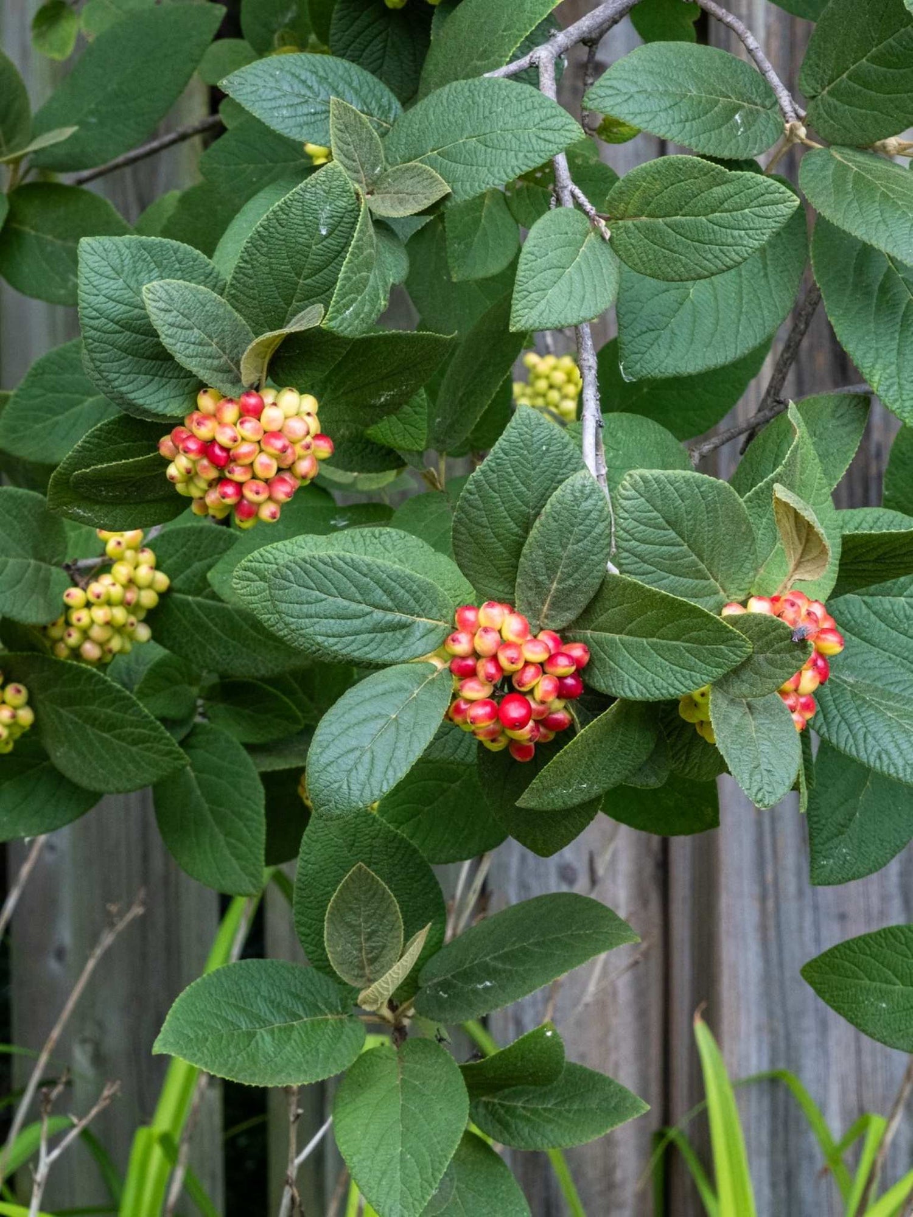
the green leaf at pixel (516, 955) len = 100mm
3D distance between the ripening berry cluster at pixel (246, 453) and the green leaf at pixel (516, 955) = 267mm
width of the ripening berry cluster at pixel (246, 453) in scene = 65mm
